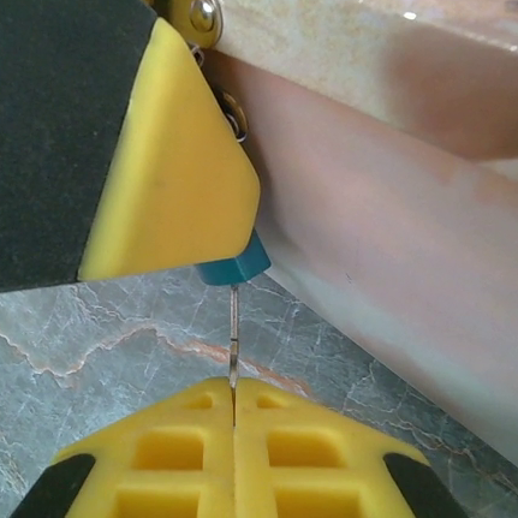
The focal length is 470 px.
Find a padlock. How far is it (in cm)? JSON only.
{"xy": [234, 266], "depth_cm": 9.1}
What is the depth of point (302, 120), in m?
0.077
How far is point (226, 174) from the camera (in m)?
0.077
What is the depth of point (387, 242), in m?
0.082
